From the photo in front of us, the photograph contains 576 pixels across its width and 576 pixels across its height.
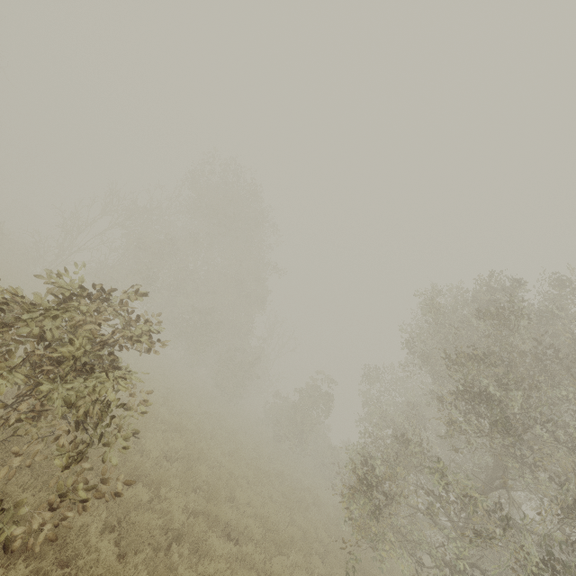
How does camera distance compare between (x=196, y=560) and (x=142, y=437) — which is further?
(x=142, y=437)

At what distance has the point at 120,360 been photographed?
5.74 meters

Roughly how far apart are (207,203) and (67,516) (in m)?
23.7

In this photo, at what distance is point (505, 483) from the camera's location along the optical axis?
741 centimetres

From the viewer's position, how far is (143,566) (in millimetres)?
4688

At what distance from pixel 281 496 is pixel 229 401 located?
1273cm

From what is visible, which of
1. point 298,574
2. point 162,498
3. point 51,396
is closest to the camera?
point 51,396

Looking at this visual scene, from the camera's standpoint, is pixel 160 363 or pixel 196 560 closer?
pixel 196 560

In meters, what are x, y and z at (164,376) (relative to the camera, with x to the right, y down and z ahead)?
(-7.46, 5.34, 17.36)

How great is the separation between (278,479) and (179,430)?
5.97 metres

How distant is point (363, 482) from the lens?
7.82 meters

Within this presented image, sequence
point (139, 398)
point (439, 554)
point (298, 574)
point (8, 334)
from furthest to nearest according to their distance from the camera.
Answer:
point (139, 398) → point (439, 554) → point (298, 574) → point (8, 334)

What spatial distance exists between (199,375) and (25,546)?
27136mm

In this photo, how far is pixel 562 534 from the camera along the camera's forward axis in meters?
7.19

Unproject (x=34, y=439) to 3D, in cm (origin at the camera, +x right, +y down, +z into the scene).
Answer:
(-352, 210, 400)

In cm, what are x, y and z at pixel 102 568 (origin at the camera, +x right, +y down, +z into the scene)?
(-265, 400, 411)

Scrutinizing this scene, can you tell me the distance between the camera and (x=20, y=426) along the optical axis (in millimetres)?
4469

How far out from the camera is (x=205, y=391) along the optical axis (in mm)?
24656

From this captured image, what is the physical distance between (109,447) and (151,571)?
2.44m

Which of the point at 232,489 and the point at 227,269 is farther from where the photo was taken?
the point at 227,269

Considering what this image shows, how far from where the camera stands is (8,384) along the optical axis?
3.50 meters

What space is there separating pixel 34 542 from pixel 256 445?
1365cm

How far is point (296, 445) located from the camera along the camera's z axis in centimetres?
2123
